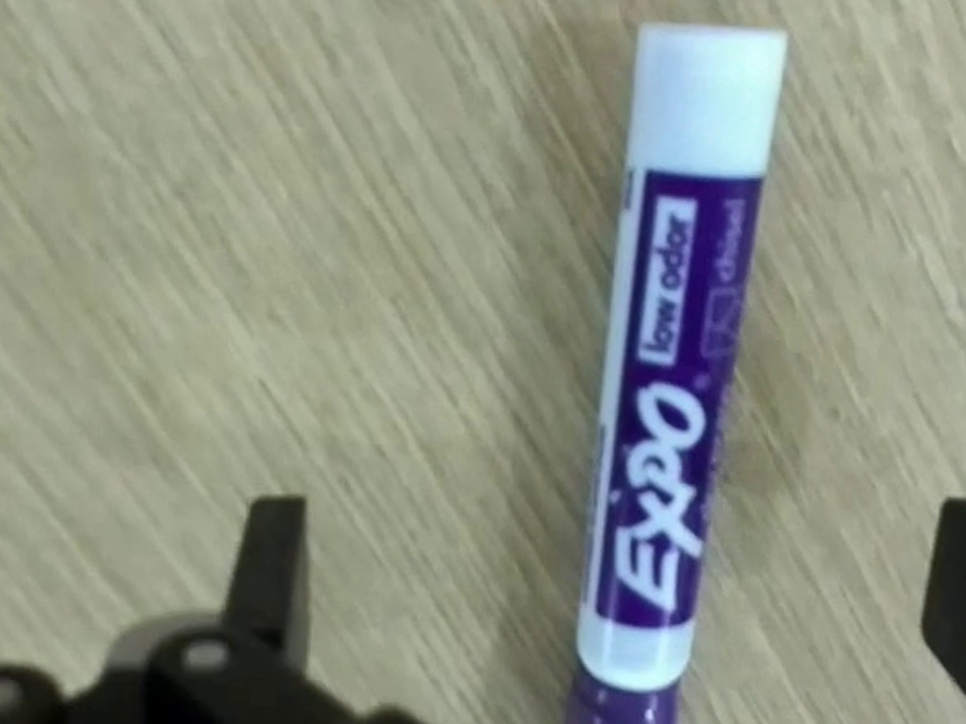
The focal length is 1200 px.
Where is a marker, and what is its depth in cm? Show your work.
Pixel: (675, 371)
Opposite edges: (598, 412), (722, 426)
Size in pixels = sqrt((722 - 598)^2 + (426 - 412)^2) = 125 px
True size ≈ 1.7 cm
Depth = focal length * true size / size in pixels = 1200 * 1.7 / 125 = 16.3 cm
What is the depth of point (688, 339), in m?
0.17
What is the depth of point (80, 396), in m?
0.18
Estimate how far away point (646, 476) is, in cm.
17.2
